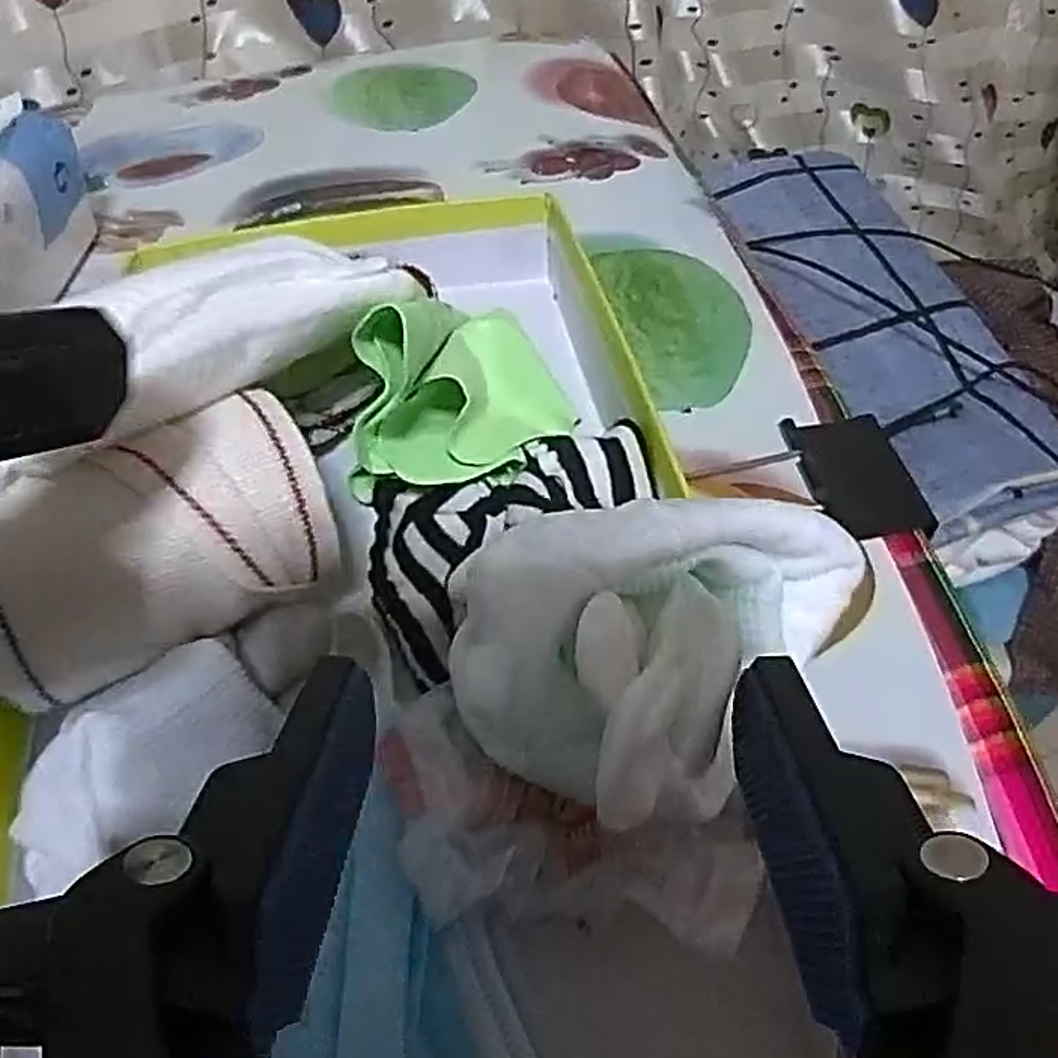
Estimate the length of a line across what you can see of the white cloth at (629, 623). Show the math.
True size ≈ 5.2 cm
Opposite edges: (531, 780), (707, 500)
Size in the image = √((707 - 531)² + (780 - 500)²) = 331 px
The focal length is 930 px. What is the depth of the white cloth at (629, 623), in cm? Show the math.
Distance = focal length × true size / size in the image = 930 × 5.2 / 331 = 14.6 cm
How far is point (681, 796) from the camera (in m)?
0.127
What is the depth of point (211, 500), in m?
0.161
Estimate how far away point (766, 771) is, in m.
0.103
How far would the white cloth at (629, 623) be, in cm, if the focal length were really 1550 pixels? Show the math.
Distance = focal length × true size / size in the image = 1550 × 5.2 / 331 = 24.4 cm
